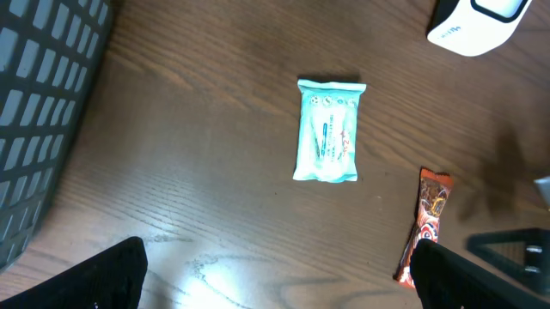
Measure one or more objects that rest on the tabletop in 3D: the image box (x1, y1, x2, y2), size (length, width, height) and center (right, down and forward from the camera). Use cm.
light blue packet: [293, 79, 367, 183], [12.8, 8.0, 3.5], [6.8, -2.9, 36.7] cm

